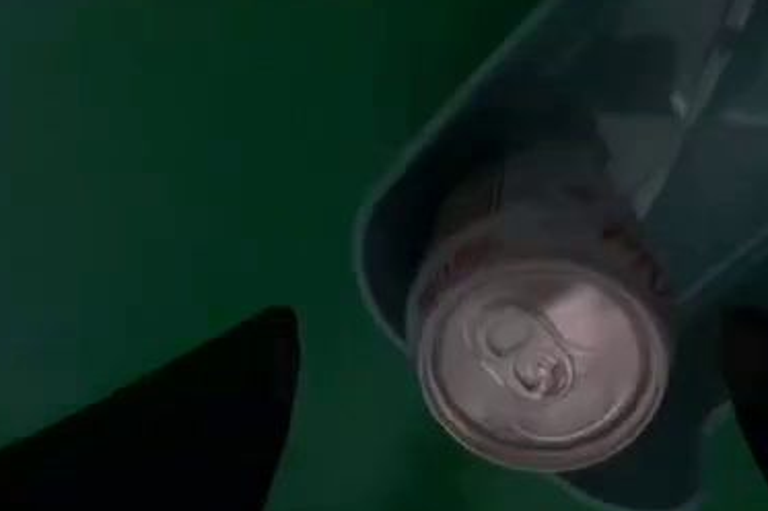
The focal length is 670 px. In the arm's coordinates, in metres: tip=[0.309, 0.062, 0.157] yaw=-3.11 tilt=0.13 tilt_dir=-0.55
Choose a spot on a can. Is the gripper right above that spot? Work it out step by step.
Can: pixel (544, 369)
Going straight down, the gripper lands at: (507, 297)
Offset right in the picture ≈ 0.008 m
Offset up in the picture ≈ -0.014 m
Picture right, in the arm's axes = (cos(yaw), sin(yaw)) = (cos(-3.11), sin(-3.11)) = (-1.000, -0.032)
Picture up, in the arm's axes = (-sin(yaw), cos(yaw)) = (0.032, -1.000)
Move = offset right × picture right + offset up × picture up = 0.008 × (-1.000, -0.032) + (-0.014) × (0.032, -1.000) = (-0.008, 0.014) m
New position = tip + move = (0.309, 0.062) + (-0.008, 0.014) = (0.301, 0.076) m
Distance to move = √((-0.008)² + 0.014²) = 0.016 m
Lined up (within 0.02 m)? 0.016 < 0.02, so yes
